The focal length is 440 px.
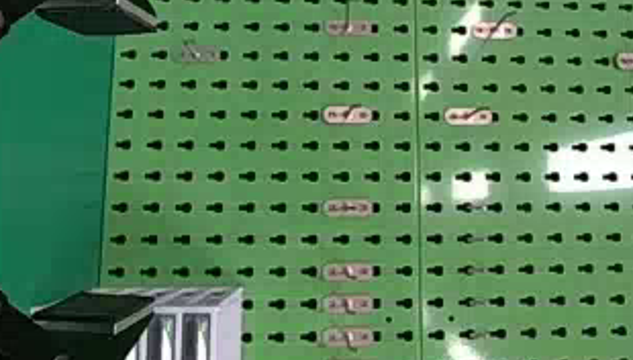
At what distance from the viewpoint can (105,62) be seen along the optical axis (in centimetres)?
71.3

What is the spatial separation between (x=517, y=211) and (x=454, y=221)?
0.11 meters

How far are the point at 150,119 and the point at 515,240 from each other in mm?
625

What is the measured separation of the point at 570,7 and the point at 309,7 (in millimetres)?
460

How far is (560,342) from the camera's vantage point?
0.68 m

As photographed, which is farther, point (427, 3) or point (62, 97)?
point (427, 3)

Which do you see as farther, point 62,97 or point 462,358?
point 462,358

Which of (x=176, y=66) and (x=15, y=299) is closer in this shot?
(x=15, y=299)

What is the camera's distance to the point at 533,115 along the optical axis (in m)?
0.71

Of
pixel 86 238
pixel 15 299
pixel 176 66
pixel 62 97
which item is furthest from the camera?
pixel 176 66

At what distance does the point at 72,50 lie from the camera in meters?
0.63

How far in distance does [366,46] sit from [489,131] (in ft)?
0.82

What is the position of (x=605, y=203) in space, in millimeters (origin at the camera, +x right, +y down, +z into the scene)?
(480, 39, 694)

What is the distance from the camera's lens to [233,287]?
0.69 meters

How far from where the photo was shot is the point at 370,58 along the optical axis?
74.6 centimetres

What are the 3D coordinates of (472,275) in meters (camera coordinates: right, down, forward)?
(0.252, 0.152, 0.695)

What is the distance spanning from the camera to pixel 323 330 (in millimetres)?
699

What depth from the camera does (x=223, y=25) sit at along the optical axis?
0.75m

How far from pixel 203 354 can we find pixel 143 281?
22.0 cm

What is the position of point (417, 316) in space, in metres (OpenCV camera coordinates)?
(0.162, 0.215, 0.695)

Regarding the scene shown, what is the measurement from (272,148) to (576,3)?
584 millimetres

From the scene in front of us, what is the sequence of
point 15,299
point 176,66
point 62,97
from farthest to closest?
point 176,66, point 62,97, point 15,299

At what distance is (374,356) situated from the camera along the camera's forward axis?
694 millimetres
